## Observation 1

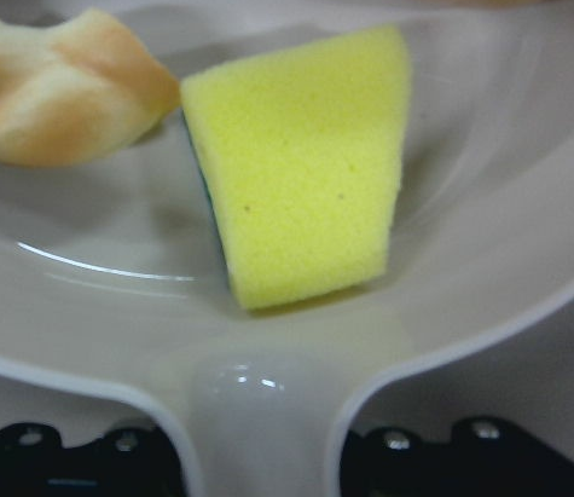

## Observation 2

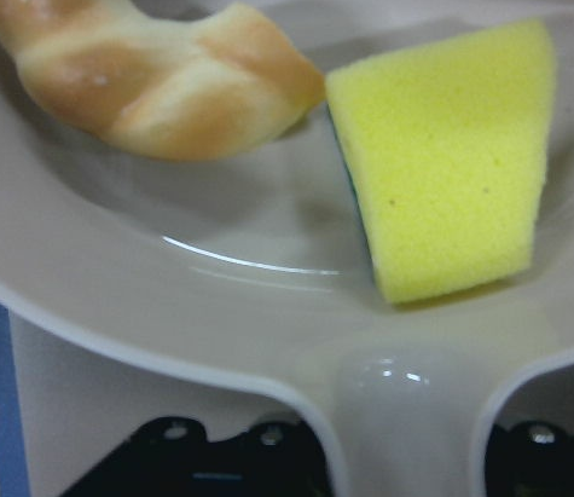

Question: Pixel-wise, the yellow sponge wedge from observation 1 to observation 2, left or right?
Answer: right

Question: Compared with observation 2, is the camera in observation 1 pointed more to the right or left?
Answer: right

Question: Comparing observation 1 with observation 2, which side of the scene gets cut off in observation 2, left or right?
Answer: right

